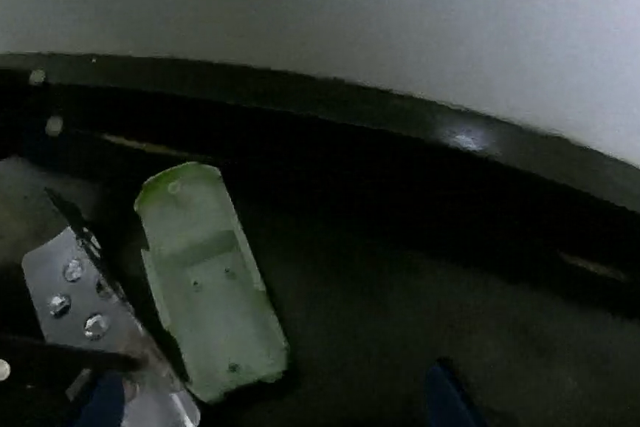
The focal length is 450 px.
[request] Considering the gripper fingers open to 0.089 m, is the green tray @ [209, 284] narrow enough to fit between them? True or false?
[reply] True
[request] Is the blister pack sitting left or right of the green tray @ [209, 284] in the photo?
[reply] Left
